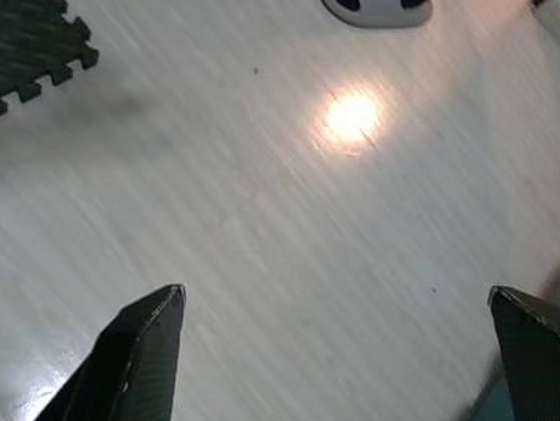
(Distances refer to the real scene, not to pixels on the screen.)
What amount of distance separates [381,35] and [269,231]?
52.3 cm

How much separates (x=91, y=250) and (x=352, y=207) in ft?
1.460

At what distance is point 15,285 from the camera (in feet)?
2.329

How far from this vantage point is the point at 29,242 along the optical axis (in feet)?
2.401

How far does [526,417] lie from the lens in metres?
0.094

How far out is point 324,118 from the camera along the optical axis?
1018 millimetres

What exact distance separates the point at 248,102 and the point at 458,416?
25.29 inches

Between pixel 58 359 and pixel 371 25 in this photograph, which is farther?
pixel 371 25

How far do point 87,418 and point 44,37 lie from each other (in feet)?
2.766

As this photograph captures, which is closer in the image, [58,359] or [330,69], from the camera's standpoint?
[58,359]

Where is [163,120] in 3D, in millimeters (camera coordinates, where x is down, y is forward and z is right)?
(-138, 870, -179)

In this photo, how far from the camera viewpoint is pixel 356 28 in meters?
1.129

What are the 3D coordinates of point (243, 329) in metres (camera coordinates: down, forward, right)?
(0.175, 0.821, -0.054)

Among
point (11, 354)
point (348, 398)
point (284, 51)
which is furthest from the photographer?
point (284, 51)

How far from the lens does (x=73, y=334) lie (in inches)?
28.34

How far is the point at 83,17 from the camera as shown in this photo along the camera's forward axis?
34.12 inches

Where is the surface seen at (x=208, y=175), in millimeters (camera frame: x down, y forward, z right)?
(-53, 877, -110)

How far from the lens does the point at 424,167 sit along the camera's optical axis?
1.088m

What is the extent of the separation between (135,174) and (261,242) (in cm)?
21.6

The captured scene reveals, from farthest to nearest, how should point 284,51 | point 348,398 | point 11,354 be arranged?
point 284,51
point 348,398
point 11,354

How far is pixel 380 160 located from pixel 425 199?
0.385ft

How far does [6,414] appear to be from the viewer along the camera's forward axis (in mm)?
664

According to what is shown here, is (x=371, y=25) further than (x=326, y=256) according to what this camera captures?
Yes
